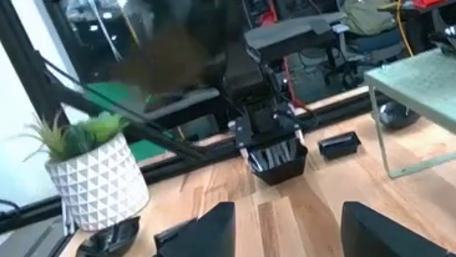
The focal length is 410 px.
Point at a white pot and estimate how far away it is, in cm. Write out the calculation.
Location: (100, 182)
Edges: (62, 201), (139, 171)
Apparent span = √((139 − 62)² + (201 − 171)²) = 83 px
Real span ≈ 12.7 cm
Depth = focal length × real span ÷ apparent span = 410 × 12.7 ÷ 83 = 62.7 cm
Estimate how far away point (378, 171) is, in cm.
53.2
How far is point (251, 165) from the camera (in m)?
0.625
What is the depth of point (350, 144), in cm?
61.2
